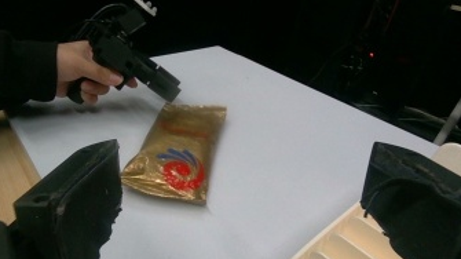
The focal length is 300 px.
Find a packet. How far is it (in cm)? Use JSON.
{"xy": [178, 154], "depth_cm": 34.0}
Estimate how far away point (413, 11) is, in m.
1.67
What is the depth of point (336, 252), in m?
0.21
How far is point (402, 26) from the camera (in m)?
1.73
